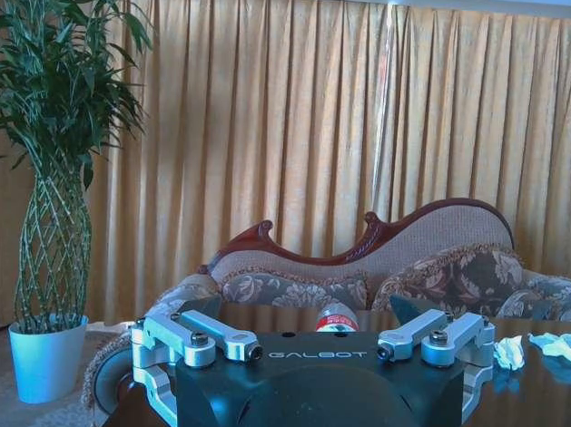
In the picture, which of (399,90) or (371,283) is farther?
(399,90)

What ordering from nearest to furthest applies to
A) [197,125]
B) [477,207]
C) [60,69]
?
[60,69], [477,207], [197,125]

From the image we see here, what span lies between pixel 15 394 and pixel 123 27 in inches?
86.05

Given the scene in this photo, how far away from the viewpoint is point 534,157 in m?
2.494

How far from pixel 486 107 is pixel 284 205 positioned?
1.558 meters

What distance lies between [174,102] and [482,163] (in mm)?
2150

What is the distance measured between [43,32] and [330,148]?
5.429 feet

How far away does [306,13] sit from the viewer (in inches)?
93.34

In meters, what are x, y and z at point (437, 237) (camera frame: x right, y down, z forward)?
(0.796, 0.124, 1.863)

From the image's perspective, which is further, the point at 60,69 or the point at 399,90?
the point at 399,90

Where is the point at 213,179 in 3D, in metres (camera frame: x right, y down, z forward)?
(-0.484, -0.227, 2.426)

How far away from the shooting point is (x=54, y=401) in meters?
1.678

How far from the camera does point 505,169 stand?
248.5cm

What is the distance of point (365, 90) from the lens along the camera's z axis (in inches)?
94.48

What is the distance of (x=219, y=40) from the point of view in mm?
2366

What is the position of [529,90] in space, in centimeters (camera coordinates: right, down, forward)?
(169.8, -86.0, 246.4)

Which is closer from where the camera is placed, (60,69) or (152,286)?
(60,69)

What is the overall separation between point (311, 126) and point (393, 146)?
1.886ft

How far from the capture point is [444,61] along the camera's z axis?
244.9 centimetres

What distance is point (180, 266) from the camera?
2.466 meters

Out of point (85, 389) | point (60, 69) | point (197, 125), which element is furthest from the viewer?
point (197, 125)

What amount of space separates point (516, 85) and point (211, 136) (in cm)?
212.5

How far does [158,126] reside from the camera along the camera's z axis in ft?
7.817
